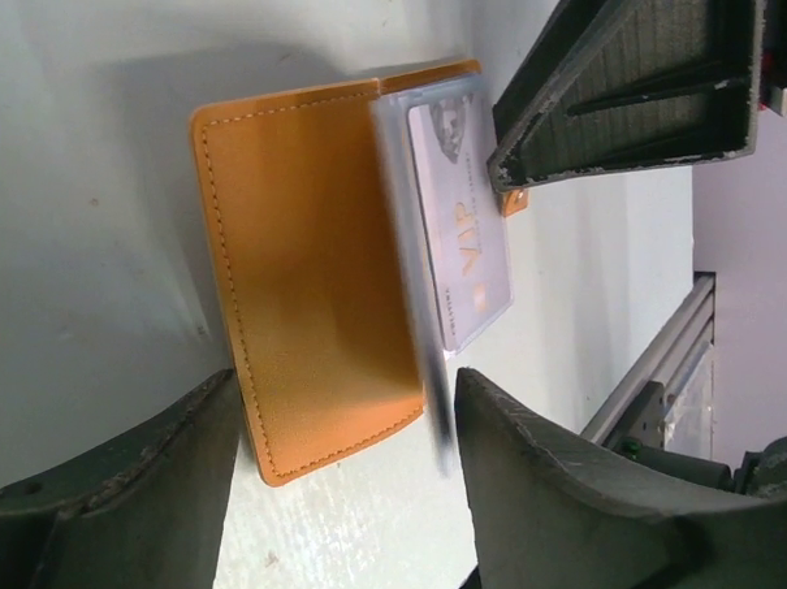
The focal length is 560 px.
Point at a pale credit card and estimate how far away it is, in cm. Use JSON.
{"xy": [448, 122], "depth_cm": 18.6}
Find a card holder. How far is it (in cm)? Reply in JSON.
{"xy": [302, 241], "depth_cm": 15.3}
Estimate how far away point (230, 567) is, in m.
0.160
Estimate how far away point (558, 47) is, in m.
0.206
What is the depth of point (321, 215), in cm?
15.6
